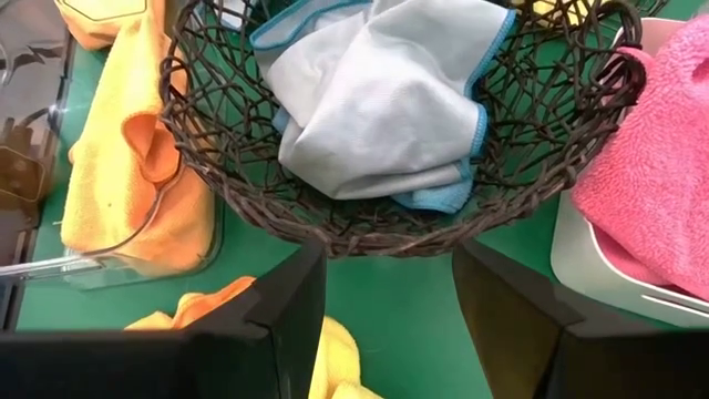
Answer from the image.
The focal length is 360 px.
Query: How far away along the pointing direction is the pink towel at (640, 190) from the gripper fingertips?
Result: About 8.8 centimeters
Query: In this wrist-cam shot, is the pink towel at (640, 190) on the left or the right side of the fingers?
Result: Right
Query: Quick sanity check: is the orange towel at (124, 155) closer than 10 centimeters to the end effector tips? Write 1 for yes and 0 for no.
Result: 0
